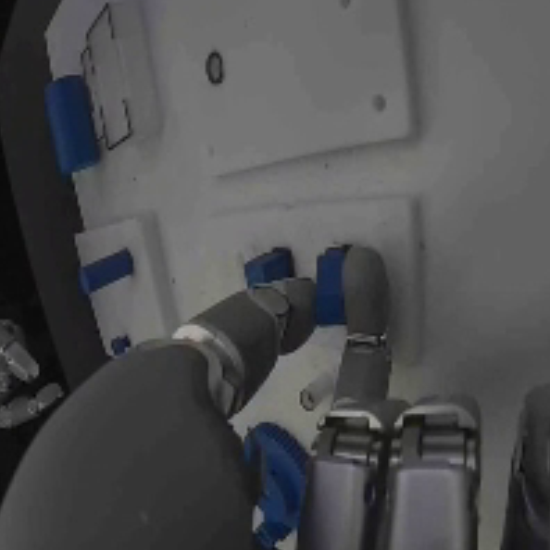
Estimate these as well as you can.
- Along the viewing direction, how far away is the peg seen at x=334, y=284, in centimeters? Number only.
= 12.1
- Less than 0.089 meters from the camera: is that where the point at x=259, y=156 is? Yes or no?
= No.
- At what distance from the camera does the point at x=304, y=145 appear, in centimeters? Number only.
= 13.8
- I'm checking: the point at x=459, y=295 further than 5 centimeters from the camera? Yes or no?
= Yes.
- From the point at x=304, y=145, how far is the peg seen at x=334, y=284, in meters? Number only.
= 0.045
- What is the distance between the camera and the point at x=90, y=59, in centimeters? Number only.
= 22.6
